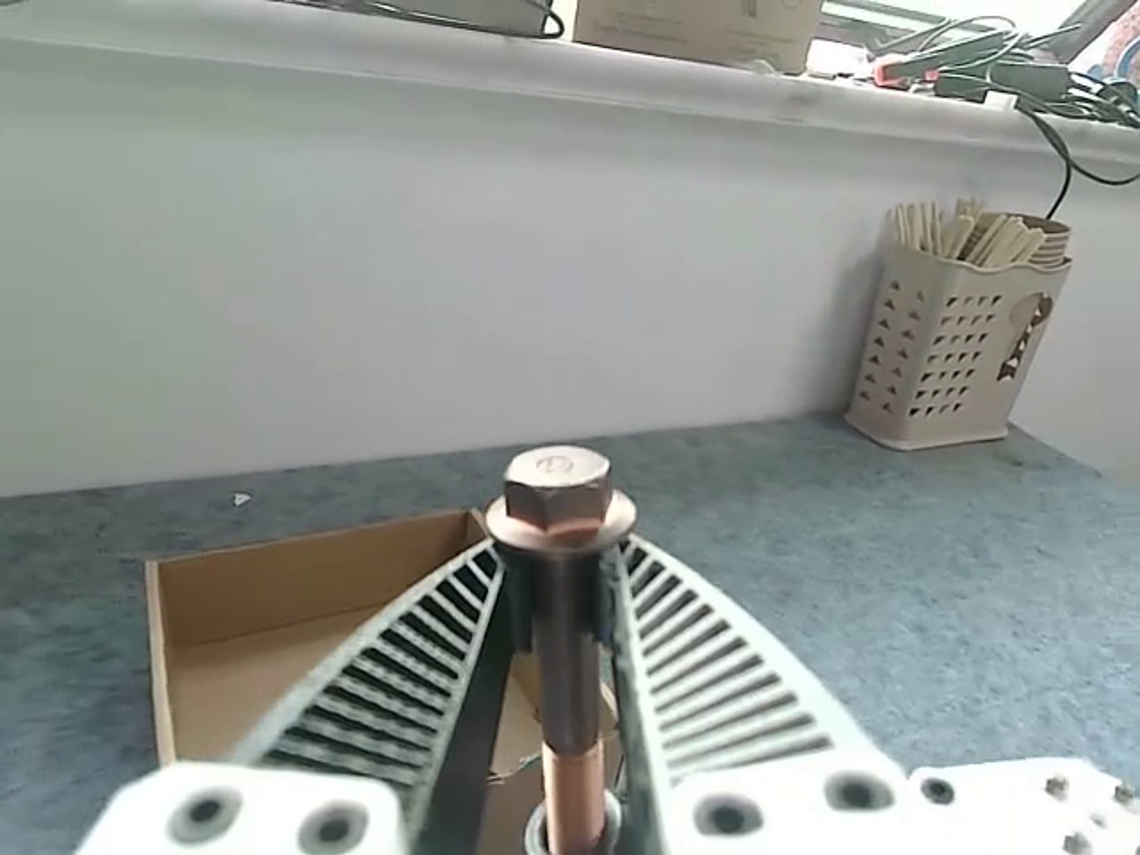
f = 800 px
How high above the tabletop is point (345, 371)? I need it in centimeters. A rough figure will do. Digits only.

7

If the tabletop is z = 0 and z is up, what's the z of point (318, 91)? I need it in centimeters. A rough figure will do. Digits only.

23

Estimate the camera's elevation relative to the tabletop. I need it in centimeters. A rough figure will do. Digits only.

28

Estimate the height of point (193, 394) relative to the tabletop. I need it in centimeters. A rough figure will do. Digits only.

6

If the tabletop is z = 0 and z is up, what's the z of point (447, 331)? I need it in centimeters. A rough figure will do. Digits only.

9

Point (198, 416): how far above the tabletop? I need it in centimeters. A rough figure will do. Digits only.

4

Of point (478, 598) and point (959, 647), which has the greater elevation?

point (478, 598)

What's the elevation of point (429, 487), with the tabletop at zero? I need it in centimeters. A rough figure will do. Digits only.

0

